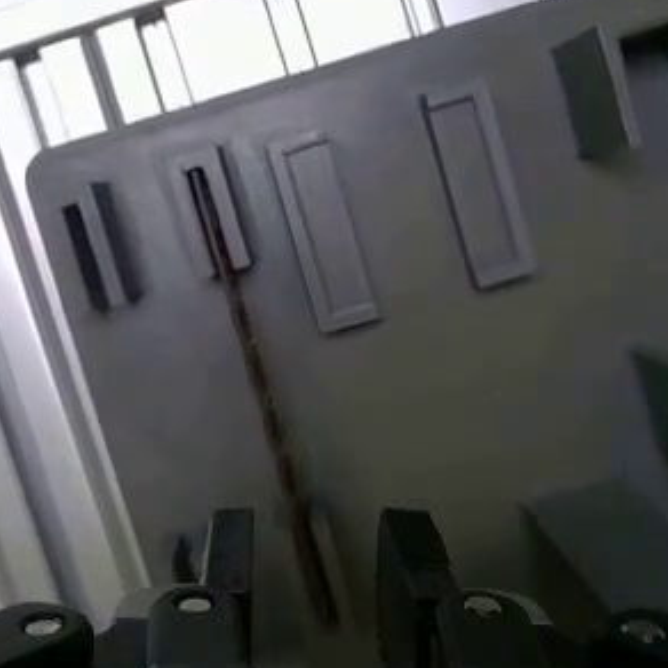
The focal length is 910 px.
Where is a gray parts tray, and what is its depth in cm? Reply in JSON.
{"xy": [476, 211], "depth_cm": 26.0}
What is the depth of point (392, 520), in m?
0.152
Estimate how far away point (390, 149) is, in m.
0.265
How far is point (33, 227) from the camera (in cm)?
27.9
